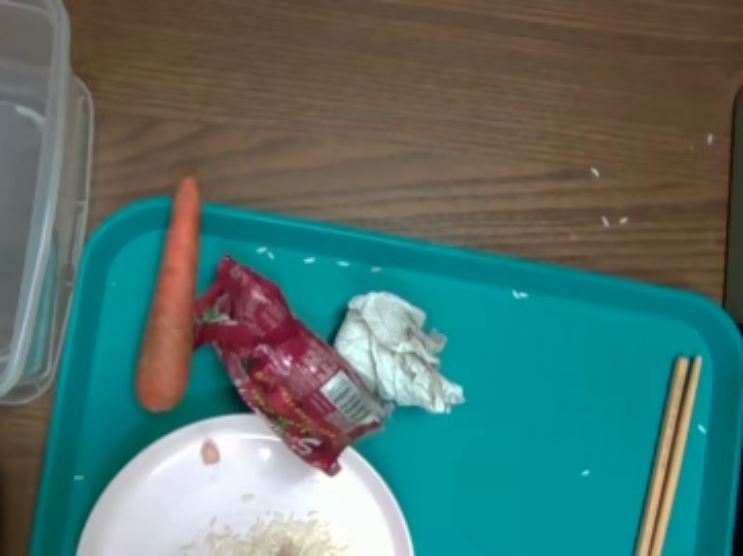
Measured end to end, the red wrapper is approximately 4.5 inches.
